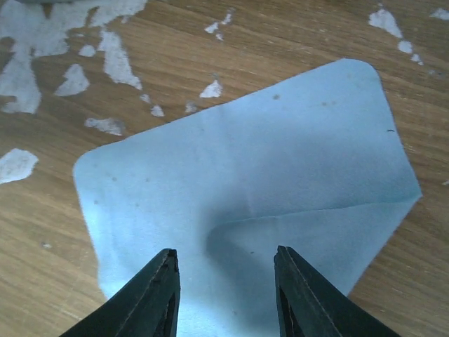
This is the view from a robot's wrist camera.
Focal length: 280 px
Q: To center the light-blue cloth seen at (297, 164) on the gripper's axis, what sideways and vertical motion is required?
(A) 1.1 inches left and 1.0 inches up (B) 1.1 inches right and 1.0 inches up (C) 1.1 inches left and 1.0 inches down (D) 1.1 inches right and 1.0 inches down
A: (B) 1.1 inches right and 1.0 inches up
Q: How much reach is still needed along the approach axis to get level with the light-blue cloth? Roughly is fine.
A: 1 inch.
